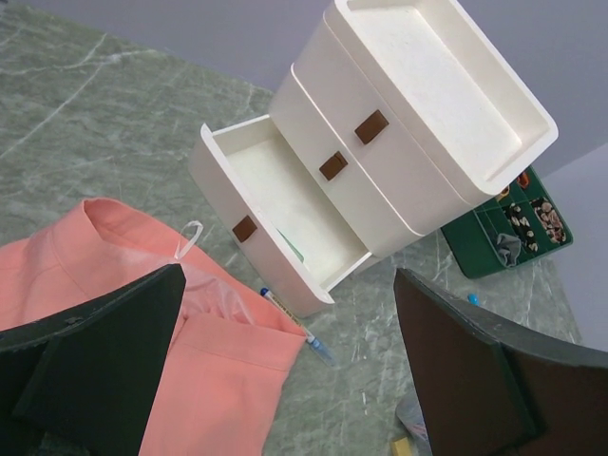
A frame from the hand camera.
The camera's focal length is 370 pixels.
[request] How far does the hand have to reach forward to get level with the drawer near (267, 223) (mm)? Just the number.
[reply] 205
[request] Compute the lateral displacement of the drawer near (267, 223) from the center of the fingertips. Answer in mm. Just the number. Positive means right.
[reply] -39
